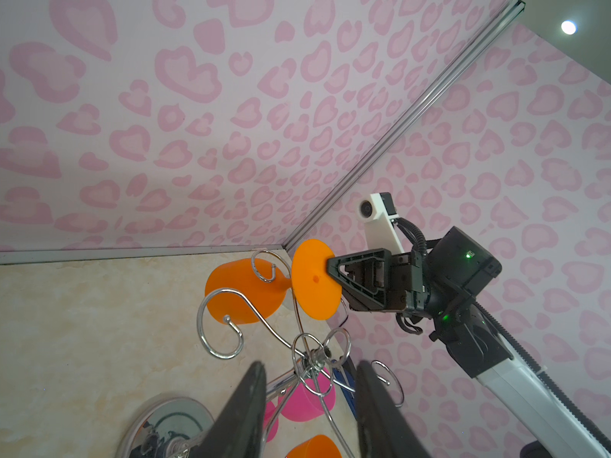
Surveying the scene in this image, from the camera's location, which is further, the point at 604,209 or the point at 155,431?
the point at 604,209

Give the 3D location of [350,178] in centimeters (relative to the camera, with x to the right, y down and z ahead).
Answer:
(15.7, -16.4, 88.9)

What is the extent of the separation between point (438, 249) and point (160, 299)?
527 millimetres

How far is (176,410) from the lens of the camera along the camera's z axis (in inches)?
16.41

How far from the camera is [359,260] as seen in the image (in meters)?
0.291

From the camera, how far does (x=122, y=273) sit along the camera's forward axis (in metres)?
0.514

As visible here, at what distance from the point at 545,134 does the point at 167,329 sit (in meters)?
0.978

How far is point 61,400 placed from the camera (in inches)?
13.89

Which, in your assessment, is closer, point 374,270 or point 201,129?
point 374,270

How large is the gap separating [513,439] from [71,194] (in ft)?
3.598

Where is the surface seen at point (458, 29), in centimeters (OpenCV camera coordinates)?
(38.9, -47.2, 64.4)

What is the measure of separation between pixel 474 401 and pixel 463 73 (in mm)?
866

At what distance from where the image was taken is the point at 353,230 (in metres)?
0.910

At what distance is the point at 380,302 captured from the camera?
11.32 inches

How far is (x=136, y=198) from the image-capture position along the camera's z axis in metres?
0.494

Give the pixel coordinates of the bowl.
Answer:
(241, 277)

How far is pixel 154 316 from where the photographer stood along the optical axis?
50.5 centimetres

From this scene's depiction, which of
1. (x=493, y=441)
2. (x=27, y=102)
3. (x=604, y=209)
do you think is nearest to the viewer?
(x=27, y=102)
